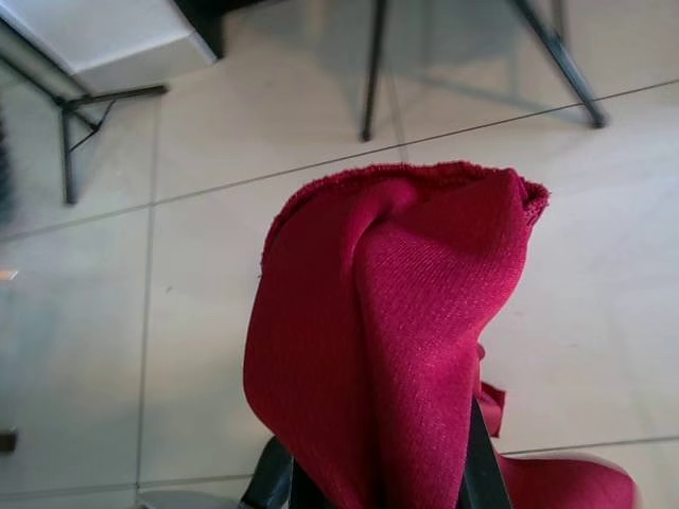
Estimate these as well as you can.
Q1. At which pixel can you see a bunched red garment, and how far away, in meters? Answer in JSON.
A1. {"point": [393, 319], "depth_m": 0.06}

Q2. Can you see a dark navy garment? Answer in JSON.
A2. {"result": false}

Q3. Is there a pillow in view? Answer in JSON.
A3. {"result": false}

